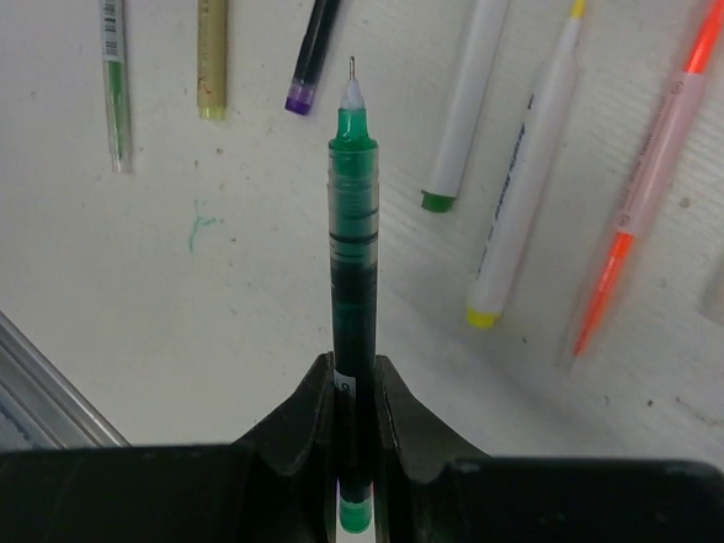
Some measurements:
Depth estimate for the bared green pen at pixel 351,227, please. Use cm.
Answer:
About 9.7 cm.
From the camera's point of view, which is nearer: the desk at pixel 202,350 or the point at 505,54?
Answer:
The point at 505,54.
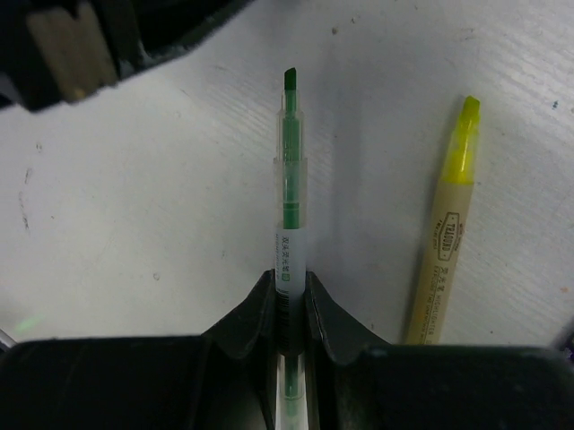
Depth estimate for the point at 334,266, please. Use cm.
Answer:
About 14.4 cm.
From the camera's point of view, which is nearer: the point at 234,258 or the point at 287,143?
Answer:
The point at 287,143.
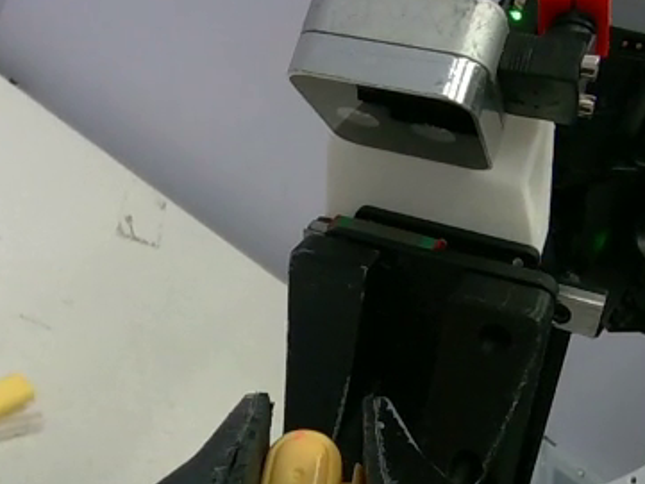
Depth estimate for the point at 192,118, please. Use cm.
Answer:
About 81.7 cm.
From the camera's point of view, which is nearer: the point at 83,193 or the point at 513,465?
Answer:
The point at 513,465.
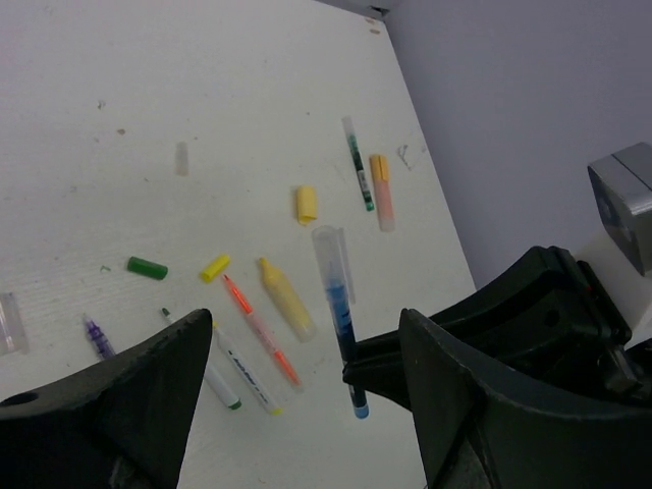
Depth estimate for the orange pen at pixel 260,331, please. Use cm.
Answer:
About 39.5 cm.
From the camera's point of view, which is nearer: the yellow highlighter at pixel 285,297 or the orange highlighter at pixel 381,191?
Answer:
The yellow highlighter.
